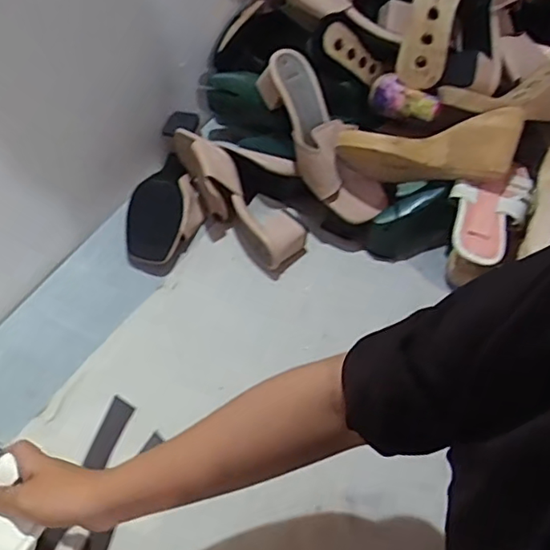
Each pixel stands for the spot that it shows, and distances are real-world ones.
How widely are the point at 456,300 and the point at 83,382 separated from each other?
1.618 feet

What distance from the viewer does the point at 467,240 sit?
63.6cm

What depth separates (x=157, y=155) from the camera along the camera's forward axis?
0.885m

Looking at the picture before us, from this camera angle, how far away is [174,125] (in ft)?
2.803

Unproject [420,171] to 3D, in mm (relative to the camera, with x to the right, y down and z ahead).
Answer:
(177, -126, 711)

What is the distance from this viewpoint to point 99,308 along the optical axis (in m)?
0.773

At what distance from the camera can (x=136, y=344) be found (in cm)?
72.2

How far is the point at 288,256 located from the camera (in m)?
0.772

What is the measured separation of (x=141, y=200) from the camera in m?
0.802

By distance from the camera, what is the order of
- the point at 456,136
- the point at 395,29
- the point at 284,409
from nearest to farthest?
the point at 284,409 → the point at 456,136 → the point at 395,29

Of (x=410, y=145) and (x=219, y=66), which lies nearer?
(x=410, y=145)

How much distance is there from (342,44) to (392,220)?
0.739 feet

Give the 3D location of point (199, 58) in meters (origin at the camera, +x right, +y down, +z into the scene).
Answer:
(-0.108, -0.309, 0.836)

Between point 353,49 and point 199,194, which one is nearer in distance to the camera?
point 353,49

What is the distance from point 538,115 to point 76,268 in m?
0.616

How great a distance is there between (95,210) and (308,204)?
0.295m

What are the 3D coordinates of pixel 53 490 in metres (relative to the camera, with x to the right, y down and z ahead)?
(-0.176, 0.171, 0.465)

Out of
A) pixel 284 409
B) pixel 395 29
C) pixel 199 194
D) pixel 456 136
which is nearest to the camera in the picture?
pixel 284 409

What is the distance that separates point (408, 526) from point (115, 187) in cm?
56.6

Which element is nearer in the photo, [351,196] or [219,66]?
[351,196]

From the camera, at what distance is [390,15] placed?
29.65 inches

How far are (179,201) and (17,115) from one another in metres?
0.234

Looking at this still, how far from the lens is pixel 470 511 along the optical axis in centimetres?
33.5
